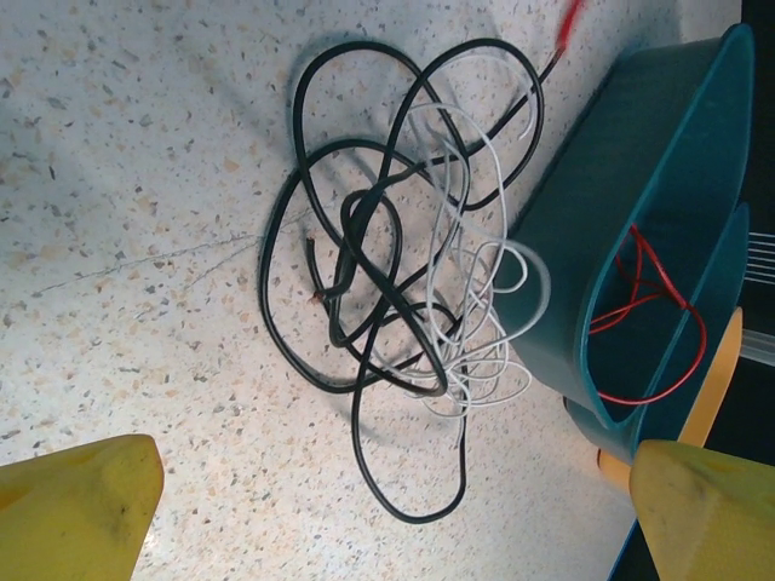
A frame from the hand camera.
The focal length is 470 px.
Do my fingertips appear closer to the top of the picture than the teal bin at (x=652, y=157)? No
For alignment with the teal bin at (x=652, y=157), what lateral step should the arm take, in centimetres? Right 13 cm
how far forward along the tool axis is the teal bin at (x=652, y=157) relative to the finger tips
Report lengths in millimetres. 178 mm
